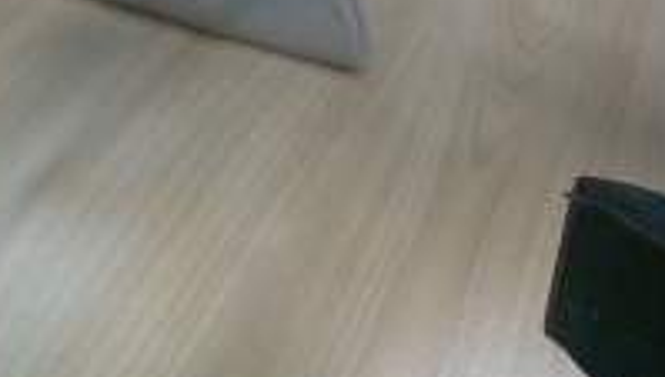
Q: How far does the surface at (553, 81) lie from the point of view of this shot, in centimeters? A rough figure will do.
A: 32
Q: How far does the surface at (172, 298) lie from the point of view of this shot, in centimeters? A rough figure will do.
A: 20
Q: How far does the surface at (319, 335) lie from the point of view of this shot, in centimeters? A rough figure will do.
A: 21
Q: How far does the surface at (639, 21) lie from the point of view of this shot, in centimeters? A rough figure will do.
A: 37
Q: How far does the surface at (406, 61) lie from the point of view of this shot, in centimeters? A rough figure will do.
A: 30
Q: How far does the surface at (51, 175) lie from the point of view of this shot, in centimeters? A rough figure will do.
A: 22
